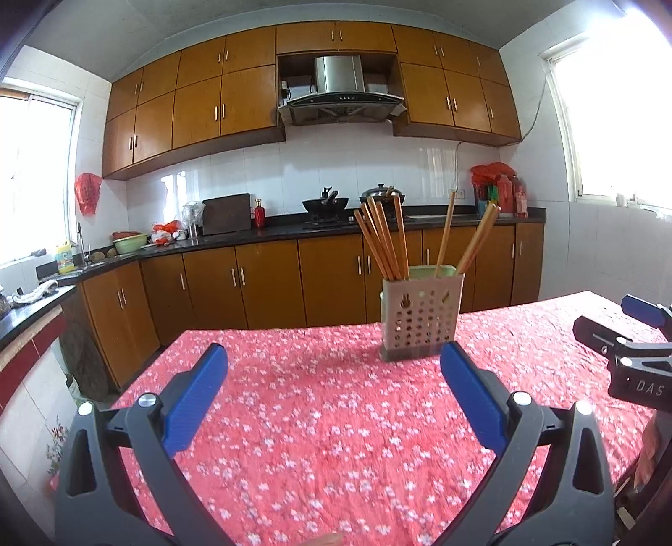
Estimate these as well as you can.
<question>In this image, is the beige perforated utensil holder @ x=421, y=316 over 2 ft away from the camera? (Y/N)</question>
<answer>N</answer>
<question>Need to know how much deeper the point at x=396, y=146 is than the red flowered tablecloth @ x=336, y=419. (Unit: feet)</question>
<answer>5.5</answer>
<question>Measure the straight-line distance from the point at x=447, y=112 to the red flowered tablecloth @ x=336, y=419. (Unit: feet)</question>
<answer>6.8</answer>
<question>What's the range from the camera to the point at x=244, y=281, in feet?</question>
<answer>5.0</answer>
<question>Give me the depth of the point at x=447, y=112. (Unit: feet)</question>
<answer>5.1</answer>
